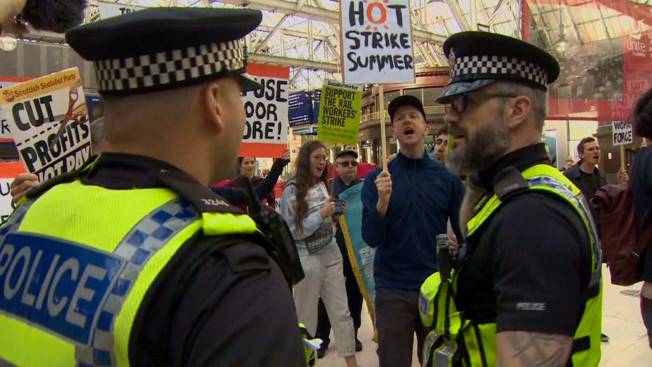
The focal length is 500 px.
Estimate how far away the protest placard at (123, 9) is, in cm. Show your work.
Edge pixels: (99, 15), (144, 7)
True size: about 37.8 cm
Size in the image = sqrt((144 - 99)^2 + (15 - 7)^2) = 46 px
Depth = focal length * true size / size in the image = 500 * 37.8 / 46 = 410.9 cm
